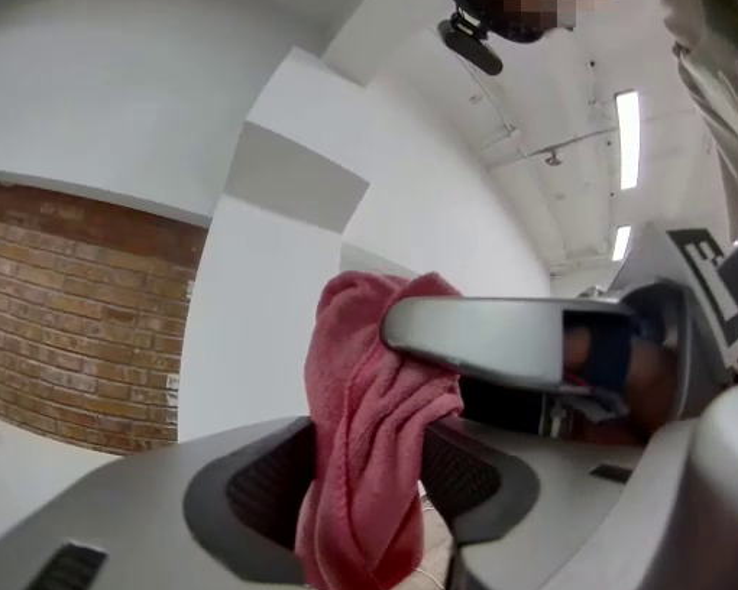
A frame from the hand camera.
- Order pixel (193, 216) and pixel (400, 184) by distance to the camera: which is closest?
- pixel (193, 216)
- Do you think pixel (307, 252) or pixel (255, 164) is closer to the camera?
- pixel (255, 164)
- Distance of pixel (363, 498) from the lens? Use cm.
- about 6.9 cm
